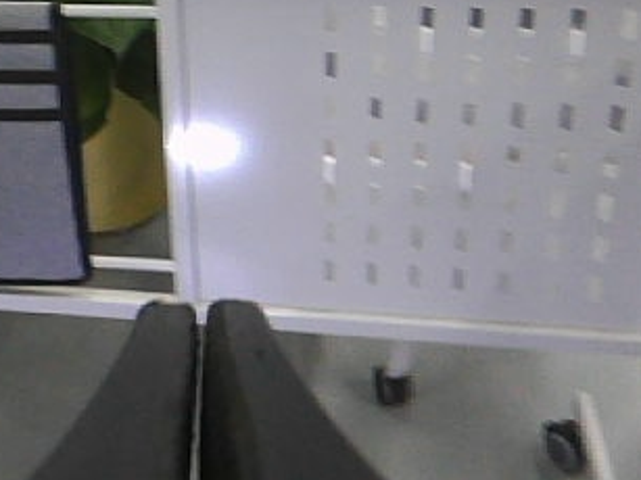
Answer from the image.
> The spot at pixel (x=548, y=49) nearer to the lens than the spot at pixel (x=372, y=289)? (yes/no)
yes
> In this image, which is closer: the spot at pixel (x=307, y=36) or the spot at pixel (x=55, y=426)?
the spot at pixel (x=307, y=36)
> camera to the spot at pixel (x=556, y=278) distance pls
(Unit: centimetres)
96.7cm
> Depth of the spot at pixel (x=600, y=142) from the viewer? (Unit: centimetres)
89.3cm
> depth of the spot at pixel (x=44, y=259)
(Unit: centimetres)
98.8cm
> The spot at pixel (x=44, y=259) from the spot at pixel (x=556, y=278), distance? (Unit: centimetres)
47.5cm
